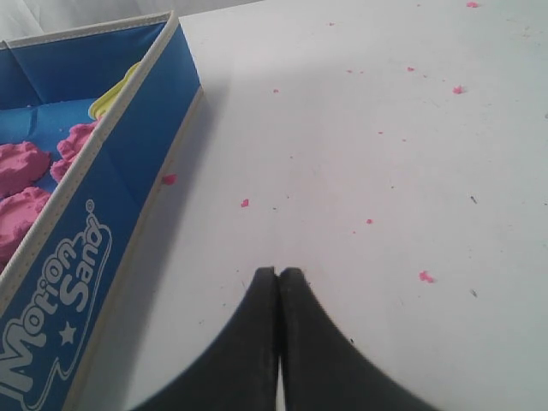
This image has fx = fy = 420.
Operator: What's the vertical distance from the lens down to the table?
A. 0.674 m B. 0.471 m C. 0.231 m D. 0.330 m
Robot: C
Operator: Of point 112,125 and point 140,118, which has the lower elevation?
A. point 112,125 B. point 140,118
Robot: B
